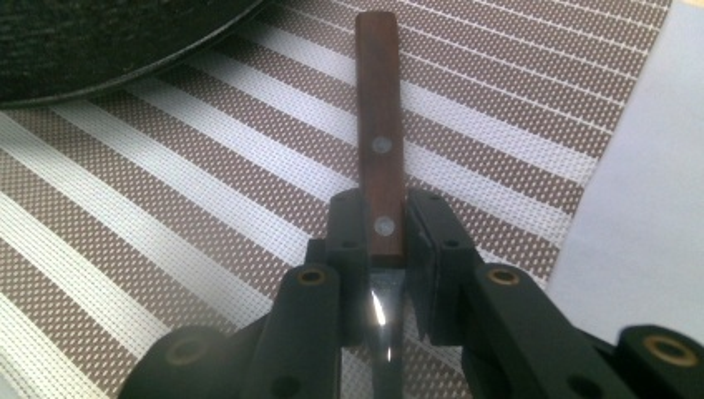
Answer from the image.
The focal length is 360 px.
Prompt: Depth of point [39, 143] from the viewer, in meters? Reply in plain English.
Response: The distance between the lens and point [39, 143] is 0.137 meters.

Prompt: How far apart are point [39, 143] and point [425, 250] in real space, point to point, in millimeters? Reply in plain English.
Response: Point [39, 143] and point [425, 250] sit about 152 millimeters from each other.

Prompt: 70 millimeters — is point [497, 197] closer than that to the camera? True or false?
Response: False.

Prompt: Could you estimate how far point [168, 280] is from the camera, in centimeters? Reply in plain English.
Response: The camera sees point [168, 280] at a depth of 11.1 centimeters.

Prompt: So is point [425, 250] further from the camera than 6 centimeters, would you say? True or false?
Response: True.

